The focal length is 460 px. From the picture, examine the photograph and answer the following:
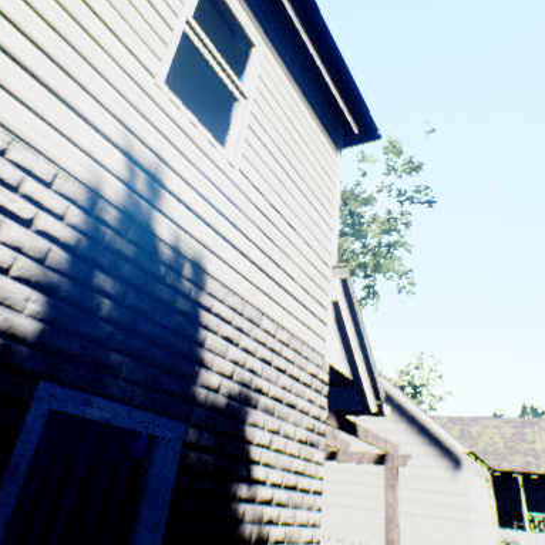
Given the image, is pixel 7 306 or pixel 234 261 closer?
pixel 7 306

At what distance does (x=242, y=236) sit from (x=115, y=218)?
1297 mm

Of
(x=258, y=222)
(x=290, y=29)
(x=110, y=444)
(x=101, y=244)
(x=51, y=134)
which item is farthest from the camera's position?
(x=290, y=29)

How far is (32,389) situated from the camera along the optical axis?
2.11 meters

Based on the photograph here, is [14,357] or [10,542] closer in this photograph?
[14,357]

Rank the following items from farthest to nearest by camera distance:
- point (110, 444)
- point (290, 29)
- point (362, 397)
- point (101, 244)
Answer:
1. point (362, 397)
2. point (290, 29)
3. point (110, 444)
4. point (101, 244)

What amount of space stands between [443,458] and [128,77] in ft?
96.5

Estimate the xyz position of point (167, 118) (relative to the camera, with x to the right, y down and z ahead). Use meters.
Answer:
(-0.72, -1.06, 3.00)

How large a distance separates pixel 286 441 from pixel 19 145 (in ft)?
9.88

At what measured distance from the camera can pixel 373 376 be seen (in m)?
5.57

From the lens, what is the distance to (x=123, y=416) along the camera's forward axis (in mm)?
2511

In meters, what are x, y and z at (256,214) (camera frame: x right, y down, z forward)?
(-0.14, -0.53, 3.93)

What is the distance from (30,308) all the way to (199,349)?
1.22 metres

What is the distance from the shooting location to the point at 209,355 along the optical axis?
3200 mm

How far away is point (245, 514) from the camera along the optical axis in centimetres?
340

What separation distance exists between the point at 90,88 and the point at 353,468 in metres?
30.8

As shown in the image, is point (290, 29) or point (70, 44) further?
point (290, 29)

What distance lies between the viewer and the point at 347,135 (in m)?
6.33

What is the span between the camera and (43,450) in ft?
8.27

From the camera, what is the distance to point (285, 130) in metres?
4.62

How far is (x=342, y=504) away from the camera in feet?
96.5

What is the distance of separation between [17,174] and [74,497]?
5.57 feet

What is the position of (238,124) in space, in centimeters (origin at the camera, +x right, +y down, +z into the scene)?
(-30, -132, 388)
